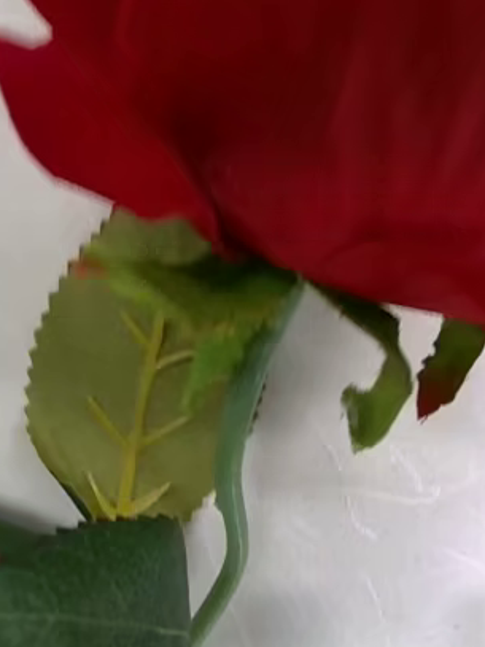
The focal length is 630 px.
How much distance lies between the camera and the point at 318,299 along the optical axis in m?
0.118

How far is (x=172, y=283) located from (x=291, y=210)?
15mm

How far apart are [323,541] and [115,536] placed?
0.211ft

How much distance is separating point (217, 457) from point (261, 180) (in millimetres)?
59

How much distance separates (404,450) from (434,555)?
0.026m

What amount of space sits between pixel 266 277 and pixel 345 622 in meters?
0.092

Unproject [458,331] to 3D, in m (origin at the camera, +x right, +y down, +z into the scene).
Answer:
(0.036, 0.001, 0.104)

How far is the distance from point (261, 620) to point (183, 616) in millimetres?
51

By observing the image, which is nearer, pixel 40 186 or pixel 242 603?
pixel 40 186

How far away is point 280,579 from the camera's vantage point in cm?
12.9

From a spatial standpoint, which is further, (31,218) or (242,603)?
(242,603)

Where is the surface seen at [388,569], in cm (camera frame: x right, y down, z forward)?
(3.1, 5.3, 13.2)

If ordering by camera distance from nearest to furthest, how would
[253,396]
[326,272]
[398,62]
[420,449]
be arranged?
[398,62]
[326,272]
[253,396]
[420,449]

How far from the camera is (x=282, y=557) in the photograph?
127mm

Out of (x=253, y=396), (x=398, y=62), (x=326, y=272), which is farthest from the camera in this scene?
(x=253, y=396)

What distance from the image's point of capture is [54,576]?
2.60 inches

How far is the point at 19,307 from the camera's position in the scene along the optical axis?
0.109m

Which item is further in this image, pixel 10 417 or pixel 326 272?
pixel 10 417

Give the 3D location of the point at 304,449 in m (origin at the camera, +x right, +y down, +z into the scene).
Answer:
(0.012, 0.025, 0.124)

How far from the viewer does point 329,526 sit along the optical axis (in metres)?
0.128

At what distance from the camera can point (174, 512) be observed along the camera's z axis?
0.117 m

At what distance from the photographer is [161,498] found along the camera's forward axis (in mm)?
115

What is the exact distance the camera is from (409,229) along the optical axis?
6.3 centimetres
